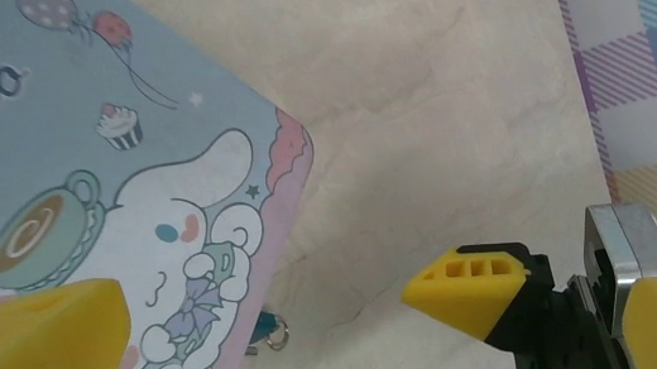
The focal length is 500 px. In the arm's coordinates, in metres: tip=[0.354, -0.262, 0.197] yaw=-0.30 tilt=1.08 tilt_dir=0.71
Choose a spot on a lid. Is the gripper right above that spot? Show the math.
Lid: pixel (101, 192)
Spot straight below the gripper: (155, 312)
Error right in the image ≈ -0.023 m
Error up in the image ≈ 0.035 m
Image right, in the arm's axes = (cos(yaw), sin(yaw)) = (cos(-0.30), sin(-0.30)) = (0.955, -0.296)
Image up, in the arm's axes = (-sin(yaw), cos(yaw)) = (0.296, 0.955)
Move = error right · image right + error up · image up = -0.023 · (0.955, -0.296) + 0.035 · (0.296, 0.955) = (-0.012, 0.040) m
Goal = tip + move = (0.354, -0.262) + (-0.012, 0.040) = (0.342, -0.222) m
Length of the move = √((-0.012)² + 0.040²) = 0.042 m
Lined up (within 0.02 m)? 0.042 ≥ 0.02, so no
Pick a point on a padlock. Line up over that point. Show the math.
Padlock: pixel (268, 325)
Spot straight below the gripper: (155, 312)
Error right in the image ≈ 0.085 m
Error up in the image ≈ -0.005 m
Image right, in the arm's axes = (cos(yaw), sin(yaw)) = (cos(-0.30), sin(-0.30)) = (0.955, -0.296)
Image up, in the arm's axes = (-sin(yaw), cos(yaw)) = (0.296, 0.955)
Move = error right · image right + error up · image up = 0.085 · (0.955, -0.296) + (-0.005) · (0.296, 0.955) = (0.080, -0.030) m
Goal = tip + move = (0.354, -0.262) + (0.080, -0.030) = (0.434, -0.292) m
Length of the move = √(0.080² + (-0.030)²) = 0.085 m
Lined up already (within 0.02 m)? 0.085 ≥ 0.02, so no
